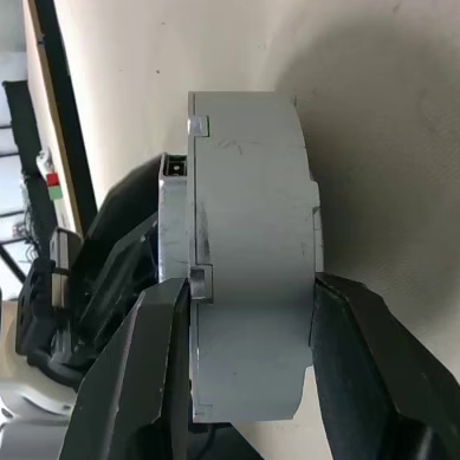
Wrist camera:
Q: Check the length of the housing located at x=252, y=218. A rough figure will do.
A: Approx. 8 centimetres
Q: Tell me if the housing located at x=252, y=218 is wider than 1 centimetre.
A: Yep
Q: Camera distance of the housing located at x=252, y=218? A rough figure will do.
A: Approx. 9 centimetres
